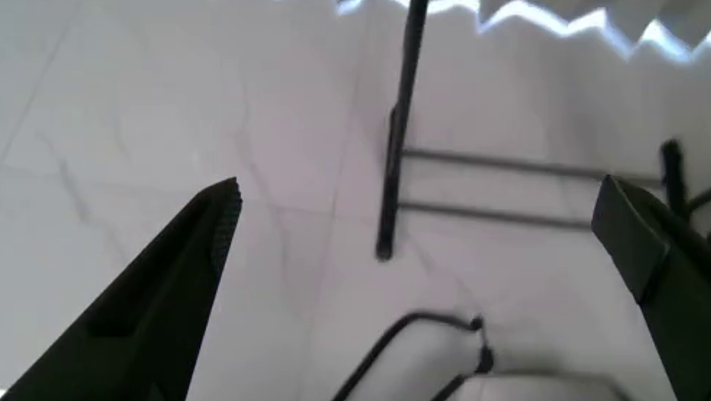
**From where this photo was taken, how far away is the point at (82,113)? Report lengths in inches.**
Its depth is about 45.8in.

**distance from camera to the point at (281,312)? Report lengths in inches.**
I'd say 40.1in.

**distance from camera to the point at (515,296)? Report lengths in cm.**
The camera is 105.0cm from the point at (515,296).

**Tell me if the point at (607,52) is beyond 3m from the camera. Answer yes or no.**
No.

